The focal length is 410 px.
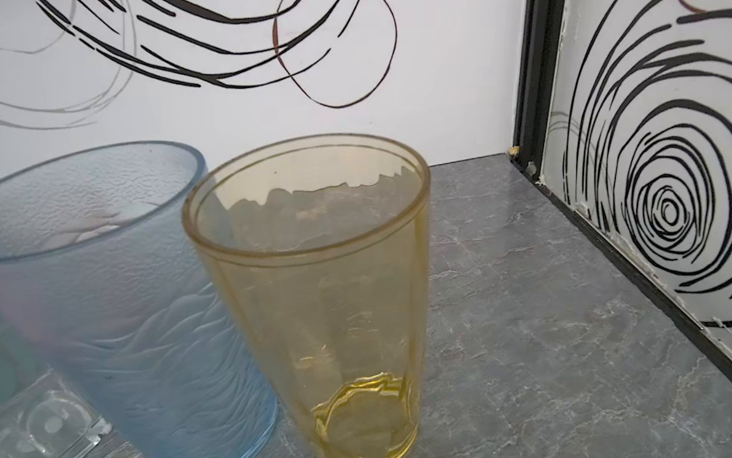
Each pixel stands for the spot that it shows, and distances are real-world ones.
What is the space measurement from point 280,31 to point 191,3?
0.076 m

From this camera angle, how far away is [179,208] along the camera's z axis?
5.84 inches

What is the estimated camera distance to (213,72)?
447 mm

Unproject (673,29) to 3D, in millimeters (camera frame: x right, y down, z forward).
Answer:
(230, -138, 293)

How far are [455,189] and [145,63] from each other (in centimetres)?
31.4

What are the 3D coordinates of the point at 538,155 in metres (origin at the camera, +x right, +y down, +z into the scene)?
(0.218, -0.085, 0.503)

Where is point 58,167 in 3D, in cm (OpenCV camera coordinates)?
(-12.3, -2.2, 19.2)

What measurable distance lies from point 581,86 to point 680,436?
0.334m

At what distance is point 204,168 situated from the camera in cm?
16.9

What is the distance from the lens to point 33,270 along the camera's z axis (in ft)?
0.432

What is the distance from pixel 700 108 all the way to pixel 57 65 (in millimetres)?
540

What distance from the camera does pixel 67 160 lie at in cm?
19.3

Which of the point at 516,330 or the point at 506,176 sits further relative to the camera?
the point at 506,176

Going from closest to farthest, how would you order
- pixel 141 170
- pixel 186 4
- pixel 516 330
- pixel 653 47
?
1. pixel 141 170
2. pixel 516 330
3. pixel 653 47
4. pixel 186 4

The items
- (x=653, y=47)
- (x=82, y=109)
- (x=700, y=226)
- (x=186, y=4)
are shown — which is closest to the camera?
(x=700, y=226)

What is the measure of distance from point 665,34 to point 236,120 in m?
0.398

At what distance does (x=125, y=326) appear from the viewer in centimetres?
15.0

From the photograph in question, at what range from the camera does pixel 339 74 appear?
0.459m

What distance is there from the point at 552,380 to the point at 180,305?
0.648ft

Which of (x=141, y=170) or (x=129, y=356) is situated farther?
(x=141, y=170)

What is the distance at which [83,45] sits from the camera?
0.428m

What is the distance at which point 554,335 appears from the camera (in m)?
0.251

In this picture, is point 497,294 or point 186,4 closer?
point 497,294
